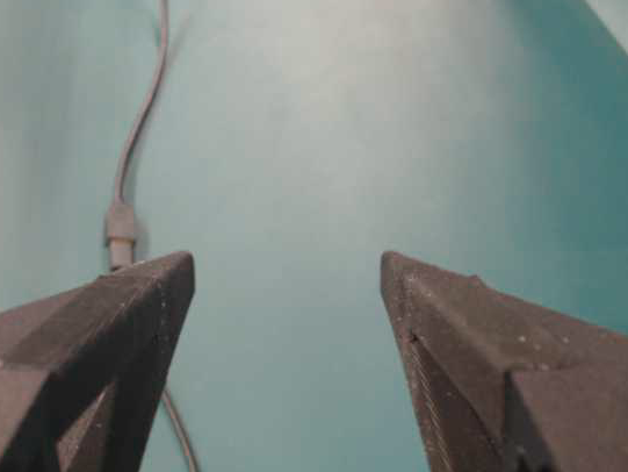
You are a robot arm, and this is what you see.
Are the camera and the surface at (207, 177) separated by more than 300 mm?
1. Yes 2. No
1.
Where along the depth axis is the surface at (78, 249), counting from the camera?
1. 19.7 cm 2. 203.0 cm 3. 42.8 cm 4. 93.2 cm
3.
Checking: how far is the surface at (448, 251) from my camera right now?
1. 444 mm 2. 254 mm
1.
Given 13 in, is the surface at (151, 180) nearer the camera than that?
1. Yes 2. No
2.
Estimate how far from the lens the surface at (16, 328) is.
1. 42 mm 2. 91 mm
2.
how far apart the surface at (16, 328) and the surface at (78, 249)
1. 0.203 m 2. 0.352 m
2.
